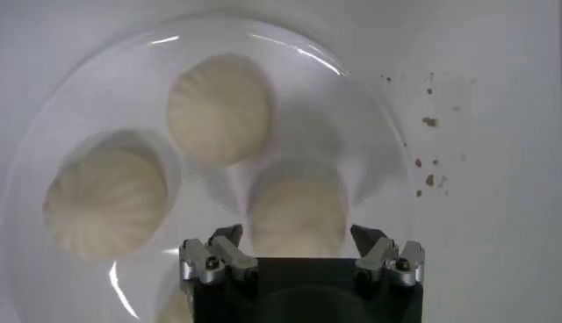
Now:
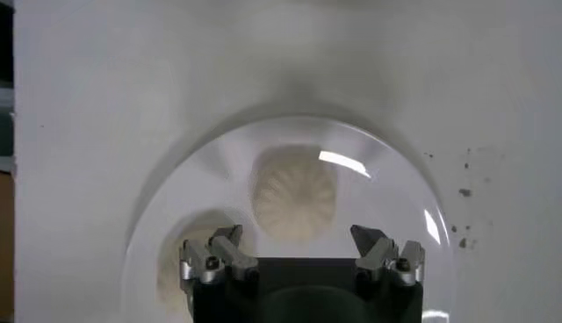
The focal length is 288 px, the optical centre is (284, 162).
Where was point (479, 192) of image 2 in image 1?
[446, 123]
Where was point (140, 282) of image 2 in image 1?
[33, 213]
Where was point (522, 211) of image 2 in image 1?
[498, 145]
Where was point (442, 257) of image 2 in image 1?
[404, 193]
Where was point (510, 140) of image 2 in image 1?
[480, 64]
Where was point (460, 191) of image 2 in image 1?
[424, 120]
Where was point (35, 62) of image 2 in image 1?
out of view
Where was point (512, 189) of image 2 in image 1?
[485, 119]
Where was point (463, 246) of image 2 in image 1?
[430, 183]
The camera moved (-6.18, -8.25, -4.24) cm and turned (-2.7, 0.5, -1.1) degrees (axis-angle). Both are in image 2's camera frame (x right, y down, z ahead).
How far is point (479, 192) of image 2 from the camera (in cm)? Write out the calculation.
In image 1: (446, 123)
Lens distortion: small
Corrected for the turn = (446, 123) rotated by (2.7, -0.5, 1.1) degrees = (445, 112)
Shift in y = 112 - 192 = -80 px
Pixels from centre = 112 - 162 = -50 px
Depth = (focal length * move down - pixels from centre * move ahead) / shift = (288 * (-8.25) - (-50) * (-4.24)) / (-80) = (-2376 - 212) / (-80) = -2588 / (-80) = 32.4 cm
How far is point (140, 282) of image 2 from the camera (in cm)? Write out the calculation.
In image 1: (33, 213)
Lens distortion: small
Corrected for the turn = (33, 213) rotated by (2.7, -0.5, 1.1) degrees = (29, 195)
Shift in x = 29 - 140 = -111 px
Pixels from centre = 29 - 284 = -255 px
Depth = (focal length * move right - pixels from centre * move ahead) / shift = (288 * (-6.18) - (-255) * (-4.24)) / (-111) = (-1779.84 - 1081.2) / (-111) = -2861.04 / (-111) = 25.8 cm
